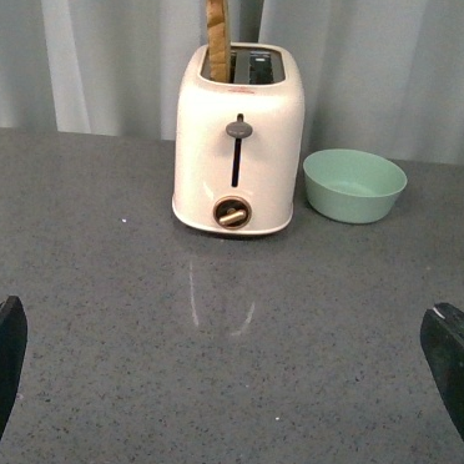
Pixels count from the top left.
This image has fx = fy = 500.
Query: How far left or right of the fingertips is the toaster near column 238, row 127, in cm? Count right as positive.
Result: 4.9
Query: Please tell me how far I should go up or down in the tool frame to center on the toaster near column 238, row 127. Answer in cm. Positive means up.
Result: -9.0
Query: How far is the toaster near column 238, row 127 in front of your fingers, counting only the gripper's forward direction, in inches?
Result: 13.8
